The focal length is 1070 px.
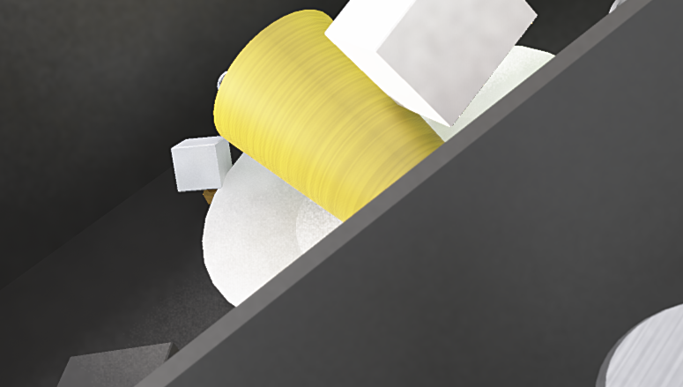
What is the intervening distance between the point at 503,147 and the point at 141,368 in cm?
27.2

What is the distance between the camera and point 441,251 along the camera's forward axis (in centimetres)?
35.1

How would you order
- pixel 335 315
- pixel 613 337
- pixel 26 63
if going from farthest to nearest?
pixel 26 63, pixel 613 337, pixel 335 315

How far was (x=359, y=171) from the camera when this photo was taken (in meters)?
0.533

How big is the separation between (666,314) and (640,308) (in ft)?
0.342

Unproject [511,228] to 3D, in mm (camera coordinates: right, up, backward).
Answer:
(59, -12, -367)

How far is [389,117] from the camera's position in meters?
0.542

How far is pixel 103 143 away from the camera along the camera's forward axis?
2.306ft

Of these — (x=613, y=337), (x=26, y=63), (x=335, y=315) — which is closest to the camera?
(x=335, y=315)

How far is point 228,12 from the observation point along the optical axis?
72.2cm

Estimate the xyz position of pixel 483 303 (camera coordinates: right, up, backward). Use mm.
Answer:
(50, -38, -372)

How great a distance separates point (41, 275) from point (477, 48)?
34.2cm

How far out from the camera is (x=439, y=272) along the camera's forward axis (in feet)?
1.162

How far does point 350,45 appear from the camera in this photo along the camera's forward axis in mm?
503

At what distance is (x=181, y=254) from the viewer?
0.653m

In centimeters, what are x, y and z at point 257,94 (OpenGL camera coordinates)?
(-4.4, 5.1, -55.6)

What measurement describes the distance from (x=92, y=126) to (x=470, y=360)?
1.287 feet

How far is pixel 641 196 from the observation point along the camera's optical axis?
40.0 cm

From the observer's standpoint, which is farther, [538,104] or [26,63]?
[26,63]

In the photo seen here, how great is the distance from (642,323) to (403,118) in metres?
0.242

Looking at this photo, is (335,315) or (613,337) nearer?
(335,315)
